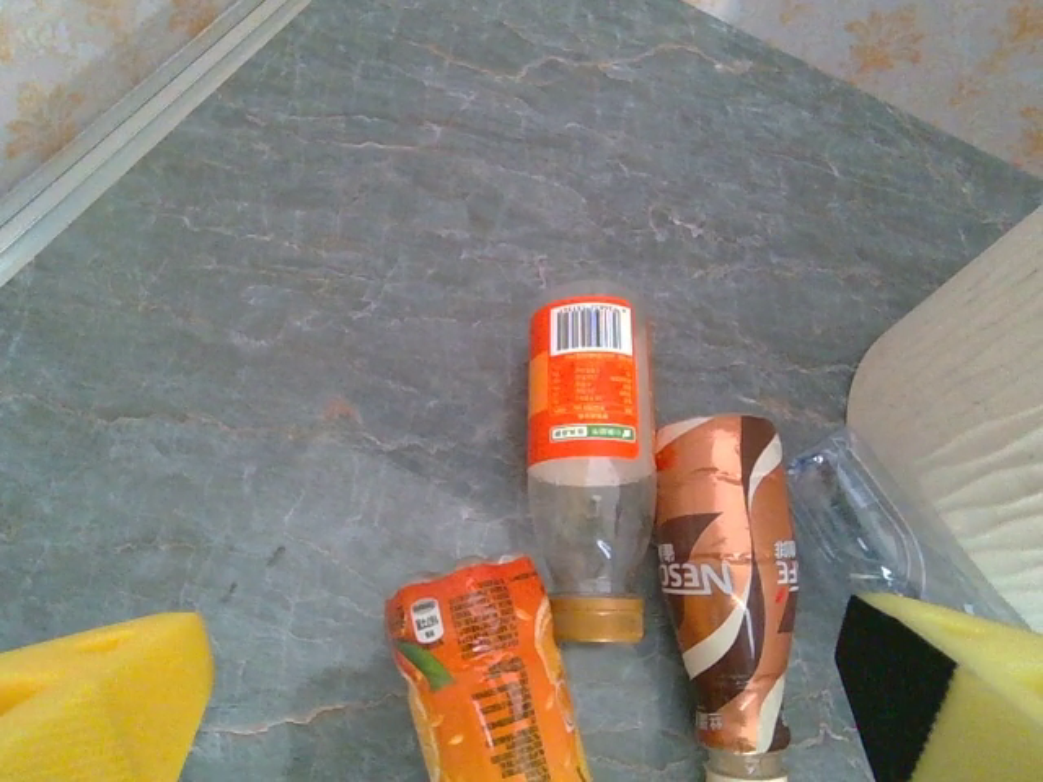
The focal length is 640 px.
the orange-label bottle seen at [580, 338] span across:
4.7 cm
